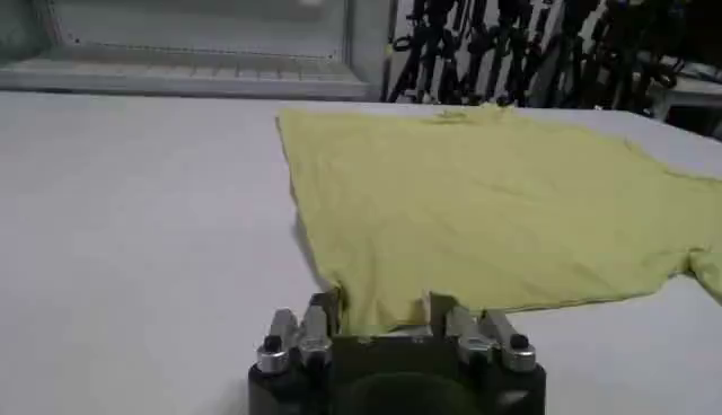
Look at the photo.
- lens-to-shirt at [474, 214] distance (cm): 33.8
- viewer distance to the spot at [358, 323] (cm): 21.1
- the spot at [358, 323] distance from the shirt at [474, 214] (cm): 17.4
- the spot at [98, 355] z-depth (cm): 18.4
- nearer the camera, the spot at [693, 249] or the spot at [54, 327]: spot at [54, 327]
- camera-to-spot at [260, 282] distance (cm): 24.0
